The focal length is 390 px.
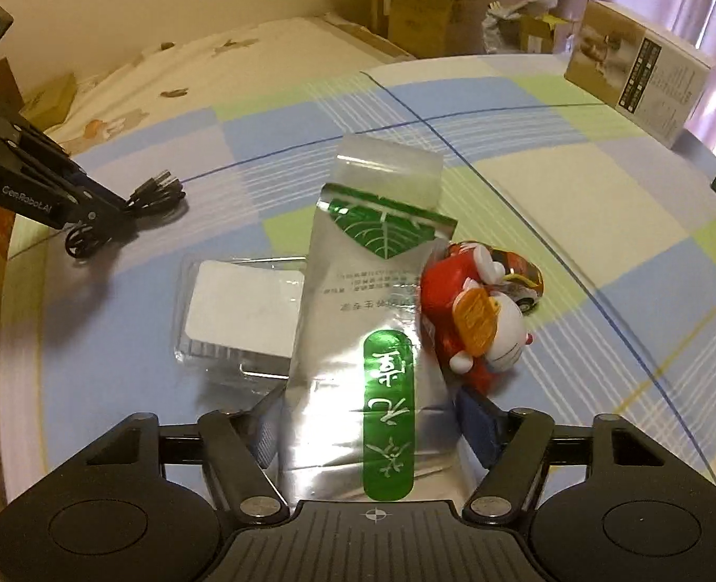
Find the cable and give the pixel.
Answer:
[158,194]

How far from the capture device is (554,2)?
81.8 cm

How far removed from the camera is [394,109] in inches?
13.63

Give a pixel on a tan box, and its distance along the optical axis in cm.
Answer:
[639,72], 33.7 cm

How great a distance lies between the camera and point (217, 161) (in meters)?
0.290

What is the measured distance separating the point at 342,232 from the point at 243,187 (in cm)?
14.6

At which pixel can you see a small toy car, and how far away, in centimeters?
[521, 277], 20.5 centimeters

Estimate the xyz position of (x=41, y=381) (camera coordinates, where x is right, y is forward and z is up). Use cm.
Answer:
(-19.1, 17.6, -5.3)

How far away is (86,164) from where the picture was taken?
0.965ft

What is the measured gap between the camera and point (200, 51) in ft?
3.811

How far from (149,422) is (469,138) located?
329mm

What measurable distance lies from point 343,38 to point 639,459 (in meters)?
1.447

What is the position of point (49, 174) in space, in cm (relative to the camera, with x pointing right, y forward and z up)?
(-17.2, 16.3, 6.5)

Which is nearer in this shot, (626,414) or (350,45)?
(626,414)

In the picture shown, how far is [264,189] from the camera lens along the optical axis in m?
0.271

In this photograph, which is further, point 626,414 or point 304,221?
point 304,221

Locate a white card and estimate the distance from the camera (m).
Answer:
(242, 314), 0.168 m

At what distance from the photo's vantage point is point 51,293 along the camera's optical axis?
0.214 m

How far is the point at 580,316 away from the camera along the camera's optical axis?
0.712ft

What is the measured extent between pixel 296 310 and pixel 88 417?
0.430 ft

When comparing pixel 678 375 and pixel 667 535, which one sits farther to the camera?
pixel 678 375
